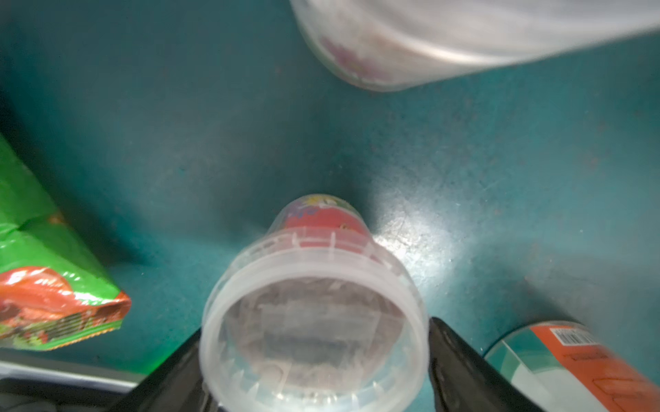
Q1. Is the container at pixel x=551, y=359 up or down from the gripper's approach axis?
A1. down

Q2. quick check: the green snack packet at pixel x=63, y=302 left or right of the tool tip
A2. left

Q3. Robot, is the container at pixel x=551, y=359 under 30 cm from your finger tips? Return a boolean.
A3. true

